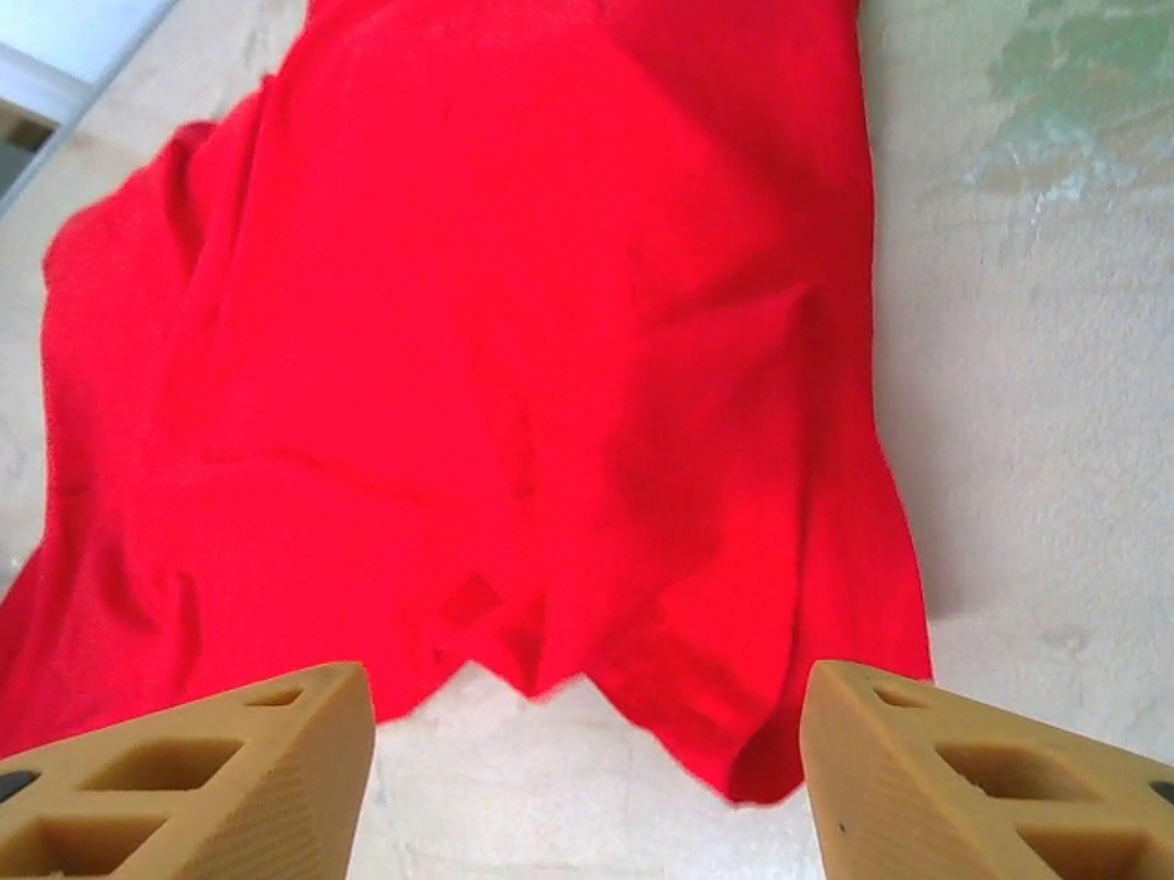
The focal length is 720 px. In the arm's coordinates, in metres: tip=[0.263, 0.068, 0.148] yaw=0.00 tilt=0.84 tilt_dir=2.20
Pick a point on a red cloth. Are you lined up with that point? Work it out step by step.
Red cloth: at (463, 352)
Spot straight below the gripper: (846, 625)
Offset right in the picture ≈ -0.142 m
Offset up in the picture ≈ 0.100 m
Picture right, in the arm's axes = (cos(yaw), sin(yaw)) = (cos(0.00), sin(0.00)) = (1.000, 0.000)
Picture up, in the arm's axes = (-sin(yaw), cos(yaw)) = (0.000, 1.000)
Move = offset right · picture right + offset up · picture up = -0.142 · (1.000, 0.000) + 0.100 · (0.000, 1.000) = (-0.142, 0.100) m
Target = tip + move = (0.263, 0.068) + (-0.142, 0.100) = (0.121, 0.168) m
Distance to move = √((-0.142)² + 0.100²) = 0.174 m
Lined up (within 0.02 m)? 0.174 ≥ 0.02, so no
